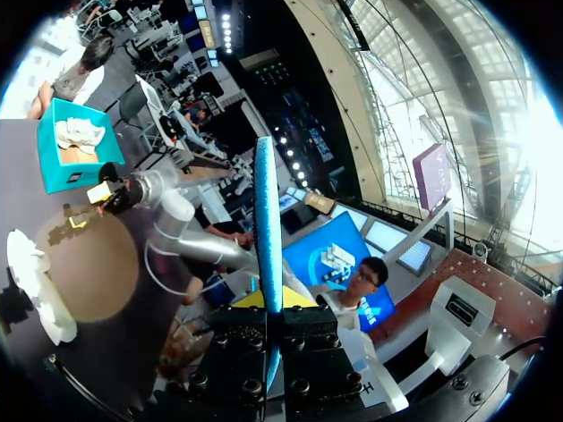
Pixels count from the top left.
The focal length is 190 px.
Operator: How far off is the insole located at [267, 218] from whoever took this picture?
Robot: 0.08 metres from the camera.
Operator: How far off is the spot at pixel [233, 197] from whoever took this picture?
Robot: 3.58 metres from the camera.
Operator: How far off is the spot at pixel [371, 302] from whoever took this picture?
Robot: 1.30 metres from the camera.
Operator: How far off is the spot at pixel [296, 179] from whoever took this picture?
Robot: 6.84 metres from the camera.
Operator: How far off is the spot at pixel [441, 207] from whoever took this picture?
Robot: 1.67 metres from the camera.
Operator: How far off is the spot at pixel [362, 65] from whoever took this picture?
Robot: 4.13 metres from the camera.
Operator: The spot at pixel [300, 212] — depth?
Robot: 6.24 metres from the camera.
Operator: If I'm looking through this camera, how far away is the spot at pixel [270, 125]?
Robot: Maybe 6.36 metres.
